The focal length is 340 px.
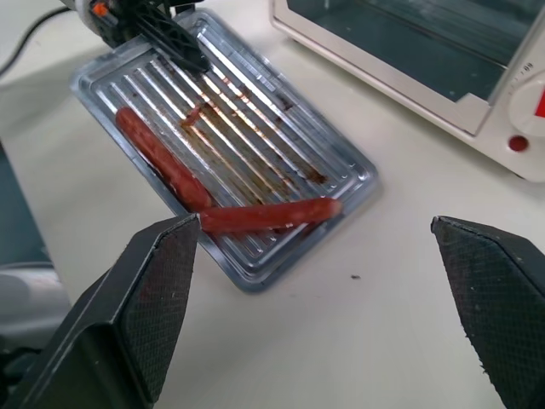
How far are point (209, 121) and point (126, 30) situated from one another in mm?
114

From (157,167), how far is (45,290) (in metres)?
0.285

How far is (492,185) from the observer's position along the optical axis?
0.891ft

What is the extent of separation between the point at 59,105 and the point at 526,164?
416 mm

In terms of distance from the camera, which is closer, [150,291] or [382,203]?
[150,291]

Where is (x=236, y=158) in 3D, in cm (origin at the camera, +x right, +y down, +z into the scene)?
(-2.7, -3.9, 28.6)

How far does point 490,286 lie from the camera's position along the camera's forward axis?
0.241 feet

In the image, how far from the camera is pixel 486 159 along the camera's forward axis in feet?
0.942

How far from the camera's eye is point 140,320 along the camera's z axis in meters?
0.063

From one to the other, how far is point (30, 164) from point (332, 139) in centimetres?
27.2

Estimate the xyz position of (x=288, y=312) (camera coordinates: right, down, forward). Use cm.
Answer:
(1.3, 7.0, 21.7)

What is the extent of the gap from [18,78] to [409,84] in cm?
40.3

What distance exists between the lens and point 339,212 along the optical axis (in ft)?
0.851

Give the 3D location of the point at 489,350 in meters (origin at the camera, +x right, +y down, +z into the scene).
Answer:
(0.049, 0.033, 0.074)

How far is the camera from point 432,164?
285 millimetres

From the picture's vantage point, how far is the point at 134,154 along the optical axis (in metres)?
0.282

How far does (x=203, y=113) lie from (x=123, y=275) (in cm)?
26.1

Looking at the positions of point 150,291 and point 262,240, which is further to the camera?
point 262,240

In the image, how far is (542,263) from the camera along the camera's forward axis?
0.067 meters

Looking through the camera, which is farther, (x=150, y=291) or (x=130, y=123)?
(x=130, y=123)

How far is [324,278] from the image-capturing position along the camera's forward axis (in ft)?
0.757
